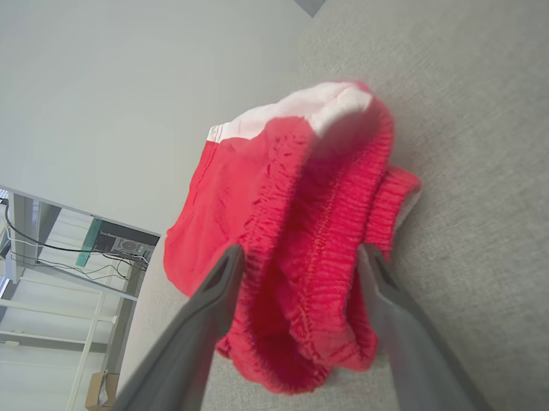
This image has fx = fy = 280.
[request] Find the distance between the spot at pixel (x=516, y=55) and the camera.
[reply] 3.8 in, roughly.
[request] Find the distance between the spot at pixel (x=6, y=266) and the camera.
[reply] 51.2 in, roughly.
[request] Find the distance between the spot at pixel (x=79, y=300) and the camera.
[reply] 77.4 in, roughly.
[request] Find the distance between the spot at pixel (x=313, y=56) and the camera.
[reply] 10.7 in, roughly.
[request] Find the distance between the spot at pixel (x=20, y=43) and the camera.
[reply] 22.6 in, roughly.
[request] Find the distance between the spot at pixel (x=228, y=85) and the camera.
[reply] 25.8 in, roughly.
